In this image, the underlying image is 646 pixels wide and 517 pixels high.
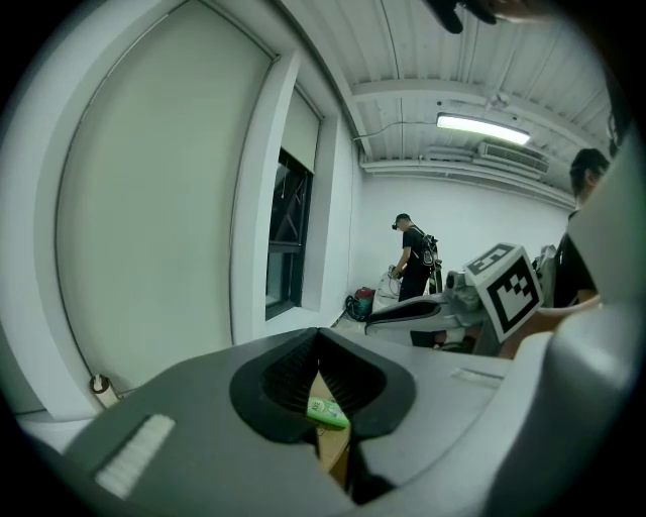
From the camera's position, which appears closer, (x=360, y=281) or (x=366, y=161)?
(x=366, y=161)

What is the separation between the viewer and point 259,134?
2.161 feet

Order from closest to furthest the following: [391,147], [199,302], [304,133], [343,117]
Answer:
1. [199,302]
2. [304,133]
3. [343,117]
4. [391,147]

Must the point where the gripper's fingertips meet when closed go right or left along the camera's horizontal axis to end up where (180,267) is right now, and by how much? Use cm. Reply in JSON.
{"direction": "left", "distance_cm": 62.4}

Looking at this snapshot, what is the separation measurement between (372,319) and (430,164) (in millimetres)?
2651

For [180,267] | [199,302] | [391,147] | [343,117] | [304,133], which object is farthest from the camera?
[391,147]

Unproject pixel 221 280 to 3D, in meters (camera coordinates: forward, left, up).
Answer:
(0.722, 0.526, -0.127)

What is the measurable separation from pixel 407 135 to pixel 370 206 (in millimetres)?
1288

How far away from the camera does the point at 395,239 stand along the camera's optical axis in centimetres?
246.3

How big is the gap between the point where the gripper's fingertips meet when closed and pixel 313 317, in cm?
141.8

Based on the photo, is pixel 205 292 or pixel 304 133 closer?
pixel 205 292

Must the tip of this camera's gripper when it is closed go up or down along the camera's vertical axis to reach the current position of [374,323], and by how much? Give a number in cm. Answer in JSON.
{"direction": "down", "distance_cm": 2.4}

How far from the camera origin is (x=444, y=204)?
2.117 m

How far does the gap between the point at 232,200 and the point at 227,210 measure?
0.209ft

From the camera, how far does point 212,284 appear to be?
2.223ft

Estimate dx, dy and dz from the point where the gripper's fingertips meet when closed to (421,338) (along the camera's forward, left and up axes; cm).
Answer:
(1.3, -9.1, -2.8)

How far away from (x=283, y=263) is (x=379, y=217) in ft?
6.126

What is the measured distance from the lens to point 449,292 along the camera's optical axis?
0.500ft

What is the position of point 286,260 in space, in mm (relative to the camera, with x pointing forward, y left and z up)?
(1592, 365, -39)

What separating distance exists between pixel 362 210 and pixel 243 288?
2432 mm

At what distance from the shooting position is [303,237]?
1.503m

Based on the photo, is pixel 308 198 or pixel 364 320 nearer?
pixel 308 198

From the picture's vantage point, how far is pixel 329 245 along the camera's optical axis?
4.920ft

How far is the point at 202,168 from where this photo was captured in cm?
53.8

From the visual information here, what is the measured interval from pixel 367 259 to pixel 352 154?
1703mm

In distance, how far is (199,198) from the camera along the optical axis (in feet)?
1.846

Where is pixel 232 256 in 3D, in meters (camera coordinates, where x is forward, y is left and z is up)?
(0.758, 0.476, -0.003)
